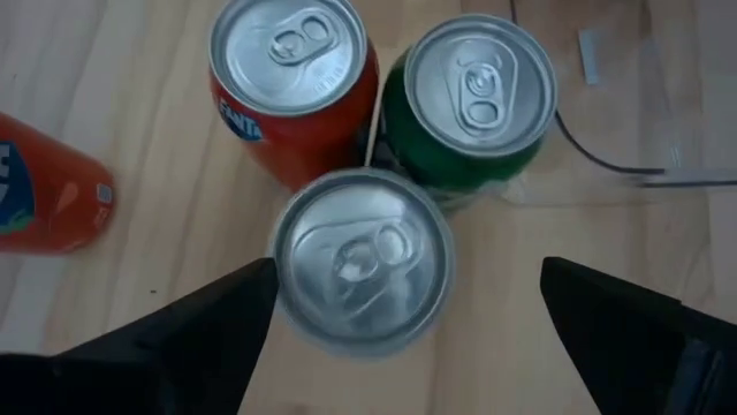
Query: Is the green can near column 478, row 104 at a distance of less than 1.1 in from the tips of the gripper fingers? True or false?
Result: False
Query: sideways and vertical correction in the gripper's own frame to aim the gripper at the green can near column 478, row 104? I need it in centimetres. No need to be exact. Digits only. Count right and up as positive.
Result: [3, 5]
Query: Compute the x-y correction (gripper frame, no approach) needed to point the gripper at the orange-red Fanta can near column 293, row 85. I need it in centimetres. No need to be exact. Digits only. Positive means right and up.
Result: [-4, 5]
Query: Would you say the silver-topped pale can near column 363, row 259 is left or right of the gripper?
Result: left
